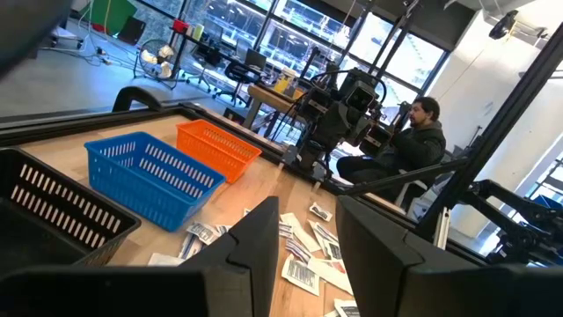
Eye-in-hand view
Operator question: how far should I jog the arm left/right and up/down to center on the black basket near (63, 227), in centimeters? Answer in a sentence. To point right at the black basket near (63, 227), I need to shift 23.0 centimeters left and 10.3 centimeters down.
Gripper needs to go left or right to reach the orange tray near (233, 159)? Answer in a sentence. The lateral correction needed for the orange tray near (233, 159) is to the left.
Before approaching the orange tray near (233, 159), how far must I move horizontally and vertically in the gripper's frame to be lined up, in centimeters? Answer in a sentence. In the gripper's own frame, pointing the fingers straight at the orange tray near (233, 159) calls for a shift of 10.4 centimeters left and 12.3 centimeters down.
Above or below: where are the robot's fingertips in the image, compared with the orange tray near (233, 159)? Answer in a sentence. In the image, the robot's fingertips are below the orange tray near (233, 159).
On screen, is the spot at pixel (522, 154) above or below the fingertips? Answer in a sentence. In the image, the spot at pixel (522, 154) is above the fingertips.
